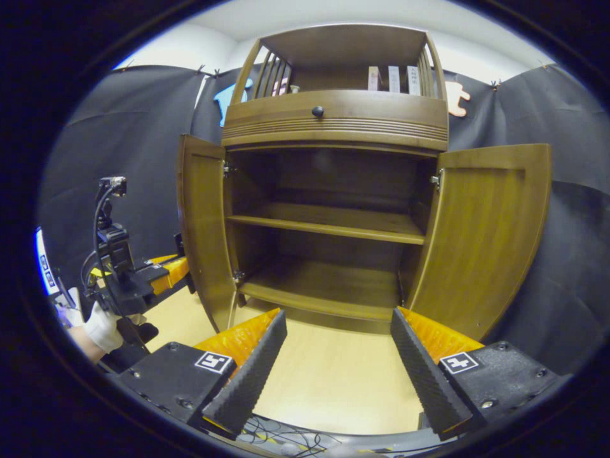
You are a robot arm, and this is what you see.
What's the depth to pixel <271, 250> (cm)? 89.6 centimetres
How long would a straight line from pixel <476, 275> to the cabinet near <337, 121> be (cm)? 41.6 centimetres
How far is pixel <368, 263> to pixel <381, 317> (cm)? 34.7 centimetres
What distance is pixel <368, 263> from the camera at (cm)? 83.6 centimetres
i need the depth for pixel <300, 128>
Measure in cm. 40.7 centimetres
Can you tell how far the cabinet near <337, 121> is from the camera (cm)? 37.8 centimetres
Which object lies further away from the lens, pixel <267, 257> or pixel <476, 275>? pixel <267, 257>
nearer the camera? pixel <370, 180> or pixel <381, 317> pixel <381, 317>
